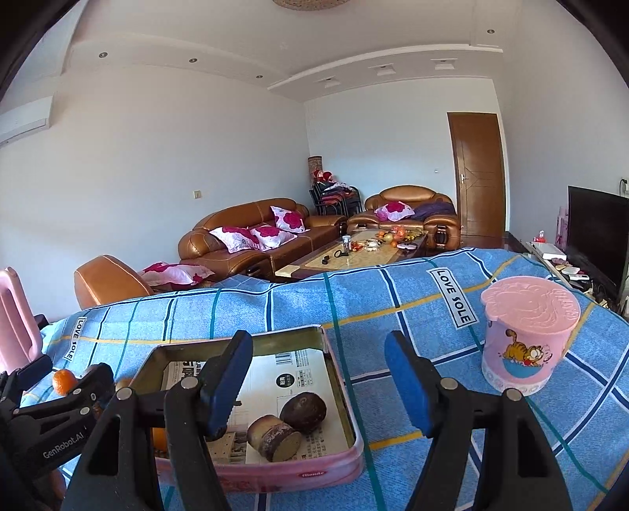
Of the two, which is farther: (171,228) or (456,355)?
(171,228)

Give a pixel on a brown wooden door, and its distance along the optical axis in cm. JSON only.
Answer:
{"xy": [477, 173], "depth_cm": 308.1}

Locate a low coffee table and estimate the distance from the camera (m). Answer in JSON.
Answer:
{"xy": [354, 256], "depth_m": 1.638}

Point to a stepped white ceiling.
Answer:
(274,47)

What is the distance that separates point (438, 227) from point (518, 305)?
115.54 inches

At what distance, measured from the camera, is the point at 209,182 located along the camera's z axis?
8.329 feet

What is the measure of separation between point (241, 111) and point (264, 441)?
3.711m

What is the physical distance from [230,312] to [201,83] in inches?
130.97

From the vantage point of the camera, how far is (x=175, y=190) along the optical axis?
2169 millimetres

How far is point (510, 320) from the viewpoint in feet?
0.461

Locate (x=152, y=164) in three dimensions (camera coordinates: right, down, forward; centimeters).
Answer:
(-168.6, -109.3, 187.4)

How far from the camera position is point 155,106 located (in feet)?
5.615

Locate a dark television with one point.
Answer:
(595, 232)

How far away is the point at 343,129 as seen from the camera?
3.835 meters

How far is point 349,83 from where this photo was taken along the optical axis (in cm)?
321.4

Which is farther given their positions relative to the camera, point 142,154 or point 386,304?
point 142,154

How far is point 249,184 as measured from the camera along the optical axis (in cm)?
308.7

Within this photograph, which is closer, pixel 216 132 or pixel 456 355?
pixel 456 355

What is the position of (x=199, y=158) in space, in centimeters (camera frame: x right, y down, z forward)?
(-137.9, -131.8, 236.7)

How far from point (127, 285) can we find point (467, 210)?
170.46 inches

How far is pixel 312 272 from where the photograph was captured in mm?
1449
